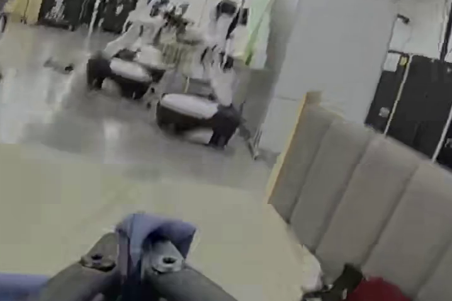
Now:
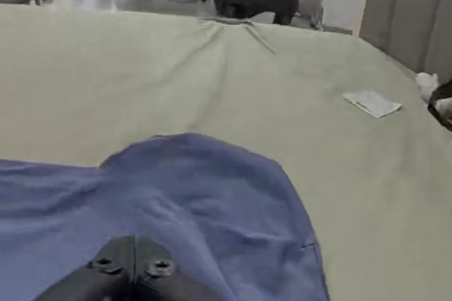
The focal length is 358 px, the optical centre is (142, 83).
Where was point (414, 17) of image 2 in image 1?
[318, 200]
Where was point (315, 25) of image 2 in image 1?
[248, 152]
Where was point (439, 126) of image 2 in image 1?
out of view
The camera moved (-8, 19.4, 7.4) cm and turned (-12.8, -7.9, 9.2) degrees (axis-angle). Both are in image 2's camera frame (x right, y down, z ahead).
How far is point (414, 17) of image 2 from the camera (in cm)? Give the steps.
In image 1: (318, 200)
Lens distortion: too large to triangulate
Depth ≈ 70.3 cm
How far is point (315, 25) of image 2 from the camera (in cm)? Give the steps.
In image 1: (248, 152)
Lens distortion: too large to triangulate
Depth ≈ 293.0 cm
